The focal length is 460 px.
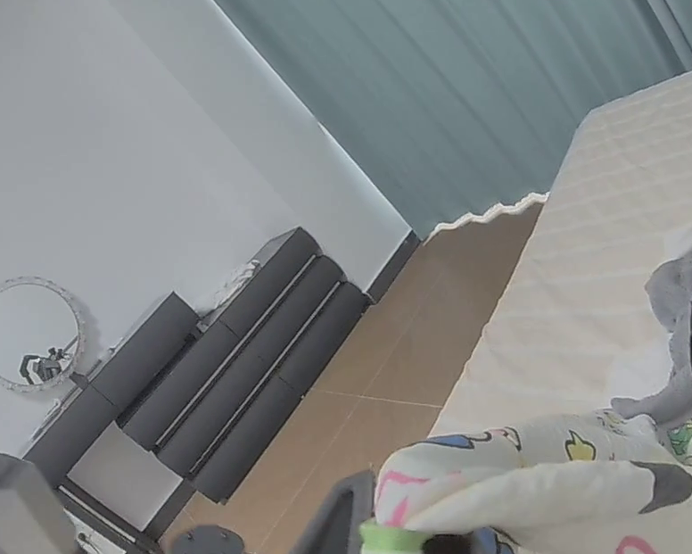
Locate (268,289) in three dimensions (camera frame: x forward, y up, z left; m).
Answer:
(2.080, -0.059, 0.349)

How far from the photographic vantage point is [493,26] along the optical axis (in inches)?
54.94

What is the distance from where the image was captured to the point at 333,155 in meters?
2.29

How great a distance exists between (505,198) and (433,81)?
0.62 metres

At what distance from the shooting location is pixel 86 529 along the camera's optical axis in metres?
1.79

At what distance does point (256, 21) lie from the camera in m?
1.99

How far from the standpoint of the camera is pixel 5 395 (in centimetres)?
171.4

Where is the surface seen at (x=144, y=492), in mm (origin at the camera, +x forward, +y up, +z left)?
(1978, -1013, 943)

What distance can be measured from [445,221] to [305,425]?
1.20 m

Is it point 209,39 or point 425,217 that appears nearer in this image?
point 209,39

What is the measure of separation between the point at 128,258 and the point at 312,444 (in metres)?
1.19

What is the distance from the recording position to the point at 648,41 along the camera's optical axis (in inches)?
44.08

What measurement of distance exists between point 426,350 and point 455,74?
1.06 meters

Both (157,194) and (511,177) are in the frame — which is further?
(157,194)

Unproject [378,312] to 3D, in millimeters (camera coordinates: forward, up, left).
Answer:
(2240, -175, -157)

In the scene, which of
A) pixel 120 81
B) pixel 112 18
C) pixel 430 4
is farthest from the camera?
pixel 120 81

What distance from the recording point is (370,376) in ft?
6.09

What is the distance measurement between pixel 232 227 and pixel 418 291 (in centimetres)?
99.8

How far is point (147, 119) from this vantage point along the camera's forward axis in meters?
2.17

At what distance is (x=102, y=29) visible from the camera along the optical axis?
76.30 inches

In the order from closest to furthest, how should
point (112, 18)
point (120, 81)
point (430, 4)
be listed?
point (430, 4), point (112, 18), point (120, 81)

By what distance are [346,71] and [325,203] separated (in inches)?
25.43
